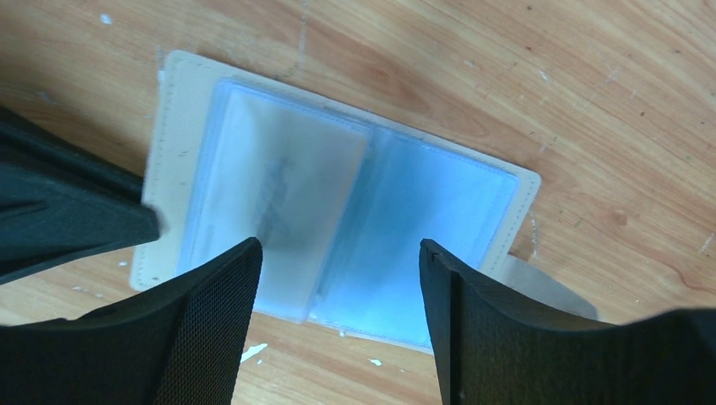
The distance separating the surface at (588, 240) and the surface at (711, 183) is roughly 0.06 m.
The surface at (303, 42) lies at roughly 0.14 m from the camera.
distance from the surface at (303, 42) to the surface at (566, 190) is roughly 0.13 m
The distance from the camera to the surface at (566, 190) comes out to 0.17 m.
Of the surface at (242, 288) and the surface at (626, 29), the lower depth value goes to the surface at (242, 288).
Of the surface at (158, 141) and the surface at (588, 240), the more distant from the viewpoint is the surface at (588, 240).
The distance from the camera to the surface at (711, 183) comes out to 0.17 m.
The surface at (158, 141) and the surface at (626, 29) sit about 0.20 m from each other.
